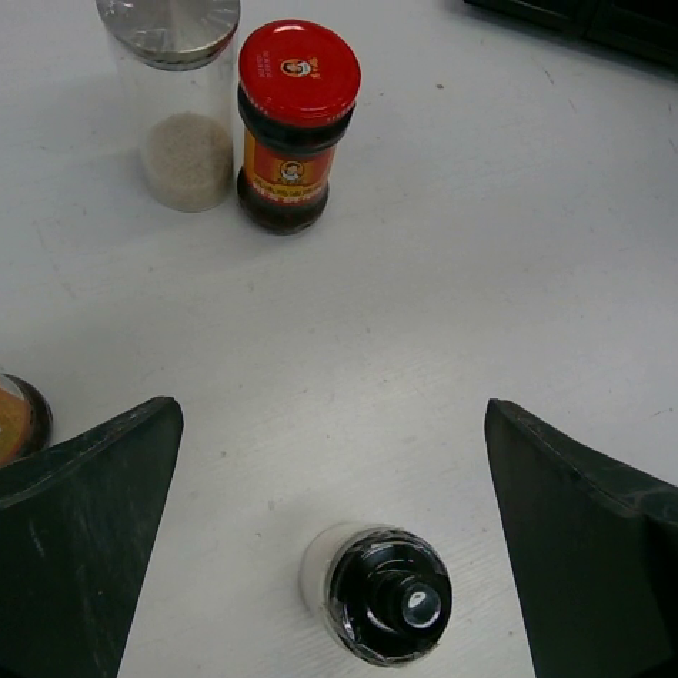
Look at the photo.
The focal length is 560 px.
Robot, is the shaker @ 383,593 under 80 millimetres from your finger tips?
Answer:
nope
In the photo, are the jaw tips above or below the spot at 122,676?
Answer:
above
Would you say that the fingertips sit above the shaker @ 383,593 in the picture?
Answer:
yep
